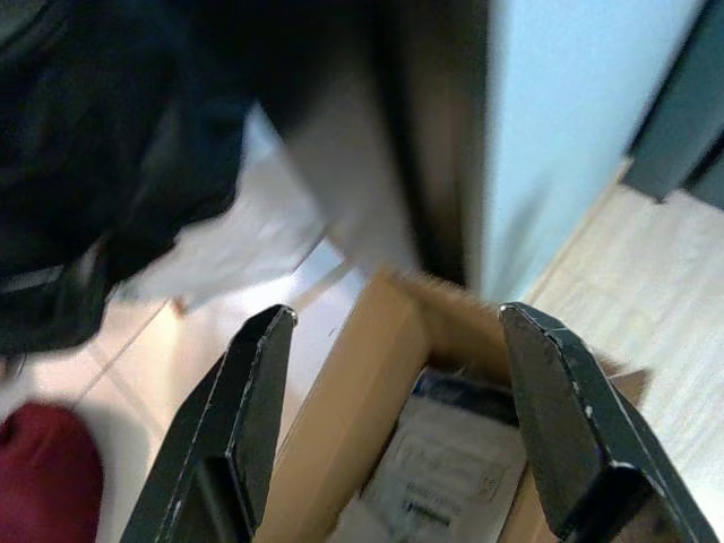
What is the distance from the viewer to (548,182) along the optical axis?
0.34m

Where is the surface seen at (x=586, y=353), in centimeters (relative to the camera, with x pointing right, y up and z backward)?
(3.9, -1.5, -8.2)

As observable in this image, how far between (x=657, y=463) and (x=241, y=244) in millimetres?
541

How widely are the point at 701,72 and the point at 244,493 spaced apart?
25.28 inches

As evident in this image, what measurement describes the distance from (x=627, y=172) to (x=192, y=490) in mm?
801

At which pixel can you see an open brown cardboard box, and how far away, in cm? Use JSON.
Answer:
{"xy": [453, 441], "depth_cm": 59.9}

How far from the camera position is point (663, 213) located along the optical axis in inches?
27.62

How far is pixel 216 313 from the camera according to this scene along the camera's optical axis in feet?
2.86

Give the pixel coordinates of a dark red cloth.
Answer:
(45, 476)

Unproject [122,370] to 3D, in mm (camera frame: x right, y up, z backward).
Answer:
(-471, -194, -880)

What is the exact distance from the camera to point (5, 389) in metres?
0.93

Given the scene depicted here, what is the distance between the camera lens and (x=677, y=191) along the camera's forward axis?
2.323 ft

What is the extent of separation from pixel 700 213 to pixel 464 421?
0.48 m

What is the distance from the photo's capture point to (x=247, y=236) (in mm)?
558

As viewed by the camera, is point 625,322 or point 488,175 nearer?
point 488,175

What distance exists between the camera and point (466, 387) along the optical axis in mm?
631

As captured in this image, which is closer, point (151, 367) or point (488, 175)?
point (488, 175)

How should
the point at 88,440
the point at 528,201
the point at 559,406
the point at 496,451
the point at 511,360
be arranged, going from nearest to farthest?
the point at 559,406 → the point at 511,360 → the point at 528,201 → the point at 496,451 → the point at 88,440

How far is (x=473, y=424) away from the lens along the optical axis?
0.60 metres
